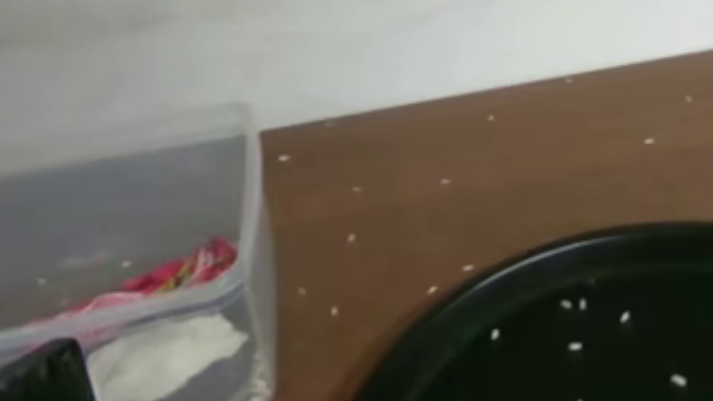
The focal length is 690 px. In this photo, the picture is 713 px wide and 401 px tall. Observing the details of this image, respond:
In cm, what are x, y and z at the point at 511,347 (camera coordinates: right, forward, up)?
(8.5, 37.3, -7.9)

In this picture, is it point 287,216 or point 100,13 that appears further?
point 100,13

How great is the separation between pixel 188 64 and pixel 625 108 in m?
0.37

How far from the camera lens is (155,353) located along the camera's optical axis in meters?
0.34

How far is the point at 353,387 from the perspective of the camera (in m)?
0.38

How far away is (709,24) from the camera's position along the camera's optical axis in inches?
23.49

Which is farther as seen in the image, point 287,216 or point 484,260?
point 287,216

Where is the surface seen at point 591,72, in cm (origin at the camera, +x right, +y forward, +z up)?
(21.9, 61.1, 11.8)

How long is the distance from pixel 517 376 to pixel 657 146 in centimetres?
24.2

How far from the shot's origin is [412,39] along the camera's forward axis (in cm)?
59.4

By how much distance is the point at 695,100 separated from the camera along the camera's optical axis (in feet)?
1.78

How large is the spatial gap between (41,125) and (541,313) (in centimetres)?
46.8

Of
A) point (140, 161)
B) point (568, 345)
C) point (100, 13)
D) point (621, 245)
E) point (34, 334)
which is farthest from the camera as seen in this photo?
point (100, 13)

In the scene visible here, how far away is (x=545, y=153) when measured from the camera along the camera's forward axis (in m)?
0.52

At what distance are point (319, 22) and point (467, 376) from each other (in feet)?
1.11

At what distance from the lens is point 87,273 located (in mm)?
506

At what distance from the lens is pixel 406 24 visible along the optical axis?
1.921 ft

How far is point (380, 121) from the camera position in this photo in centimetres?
60.7

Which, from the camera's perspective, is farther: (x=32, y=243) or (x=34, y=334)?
(x=32, y=243)

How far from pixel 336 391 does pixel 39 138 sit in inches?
15.88

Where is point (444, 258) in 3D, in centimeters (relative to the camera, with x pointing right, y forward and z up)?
(5.8, 44.7, -3.7)

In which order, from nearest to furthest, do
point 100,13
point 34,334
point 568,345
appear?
point 34,334, point 568,345, point 100,13

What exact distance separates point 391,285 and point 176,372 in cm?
14.0
